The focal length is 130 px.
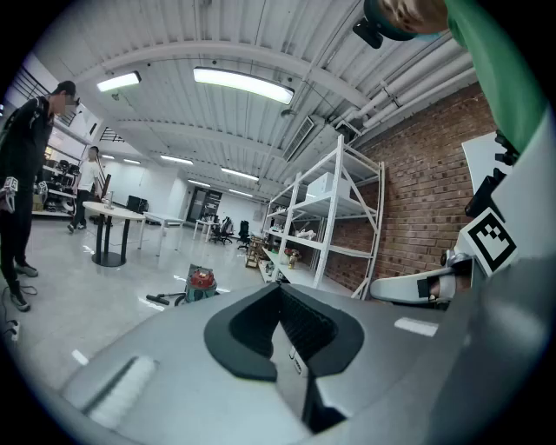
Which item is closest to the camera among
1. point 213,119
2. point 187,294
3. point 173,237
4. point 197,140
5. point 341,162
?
point 341,162

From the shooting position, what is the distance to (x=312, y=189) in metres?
1.47

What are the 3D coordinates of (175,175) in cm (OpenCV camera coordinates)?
(-437.1, -191.1, 455.4)

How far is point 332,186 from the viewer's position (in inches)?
46.84

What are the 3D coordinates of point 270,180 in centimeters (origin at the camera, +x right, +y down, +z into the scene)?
(-28.5, -153.8, 492.2)

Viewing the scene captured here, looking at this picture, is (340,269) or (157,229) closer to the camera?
(340,269)

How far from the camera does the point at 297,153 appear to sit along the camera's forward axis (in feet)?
8.14

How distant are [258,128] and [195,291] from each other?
9.262 ft

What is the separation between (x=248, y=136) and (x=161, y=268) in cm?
306.6

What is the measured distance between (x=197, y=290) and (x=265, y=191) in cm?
475.4

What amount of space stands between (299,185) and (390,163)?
131.3cm

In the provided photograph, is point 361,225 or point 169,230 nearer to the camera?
point 361,225

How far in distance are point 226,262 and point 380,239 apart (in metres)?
3.12

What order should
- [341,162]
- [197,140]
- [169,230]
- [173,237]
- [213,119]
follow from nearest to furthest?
1. [341,162]
2. [213,119]
3. [197,140]
4. [173,237]
5. [169,230]

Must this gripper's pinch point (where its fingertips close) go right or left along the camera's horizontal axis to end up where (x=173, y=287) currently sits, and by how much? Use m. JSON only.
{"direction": "left", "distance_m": 1.366}

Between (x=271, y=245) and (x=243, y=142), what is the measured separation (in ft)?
7.78

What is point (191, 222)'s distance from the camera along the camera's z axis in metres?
5.22

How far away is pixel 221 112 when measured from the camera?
75.60 inches

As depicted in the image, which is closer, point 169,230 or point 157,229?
point 157,229

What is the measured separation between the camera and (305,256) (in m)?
2.28

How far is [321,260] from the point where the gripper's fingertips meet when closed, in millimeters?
867

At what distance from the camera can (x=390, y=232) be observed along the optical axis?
40.16 inches

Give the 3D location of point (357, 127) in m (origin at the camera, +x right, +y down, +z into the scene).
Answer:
(1.138, -1.330, 1.468)

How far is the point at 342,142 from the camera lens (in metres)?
0.98

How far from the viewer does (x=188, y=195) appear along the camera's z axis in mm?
5373

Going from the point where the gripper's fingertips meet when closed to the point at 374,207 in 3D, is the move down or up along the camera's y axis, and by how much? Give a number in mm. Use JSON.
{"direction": "up", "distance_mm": 195}

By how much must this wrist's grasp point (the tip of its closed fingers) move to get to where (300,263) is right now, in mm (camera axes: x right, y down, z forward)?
(370, 695, 2038)
